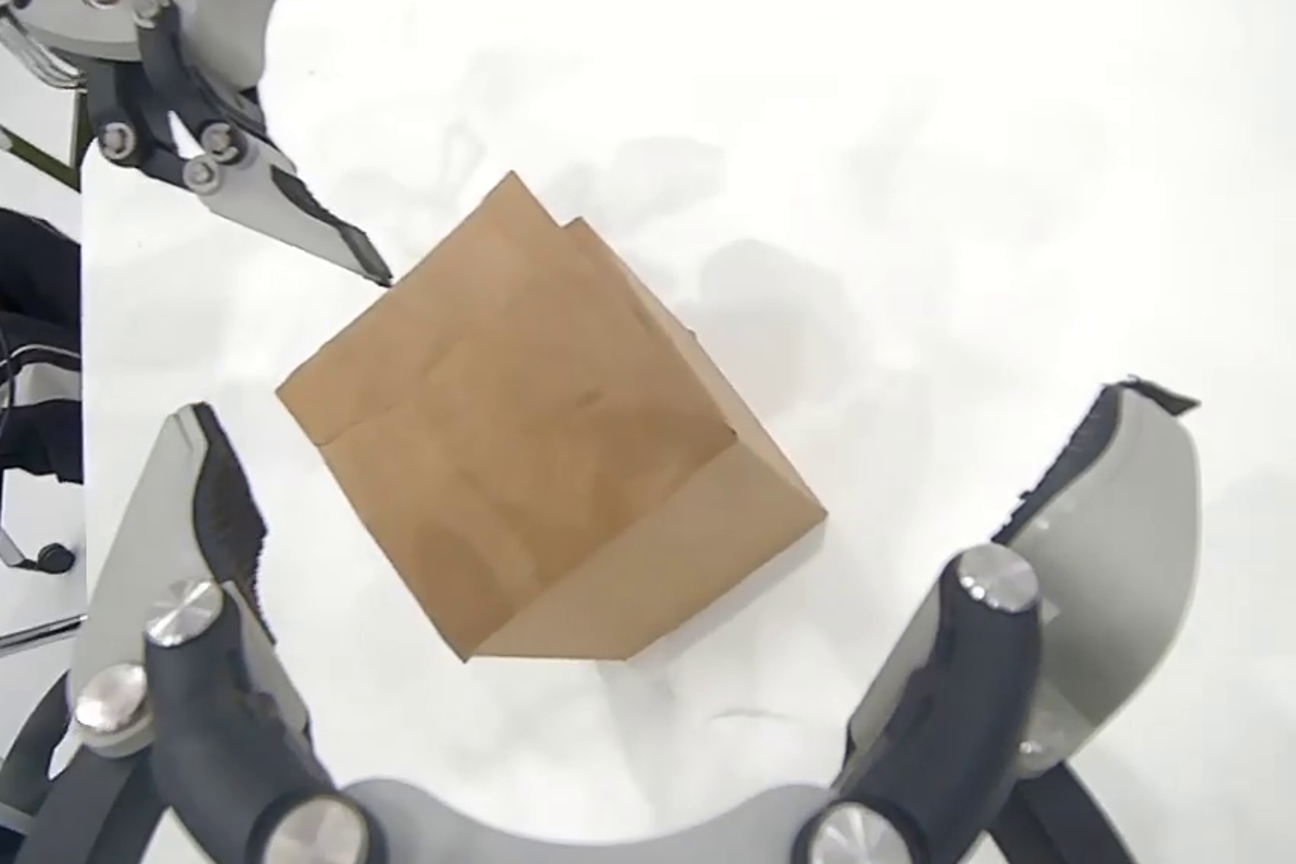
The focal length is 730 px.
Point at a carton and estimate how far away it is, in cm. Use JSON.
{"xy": [535, 449], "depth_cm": 17.9}
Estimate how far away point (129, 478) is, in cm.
41.8
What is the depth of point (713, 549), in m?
0.20
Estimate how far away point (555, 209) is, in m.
0.32
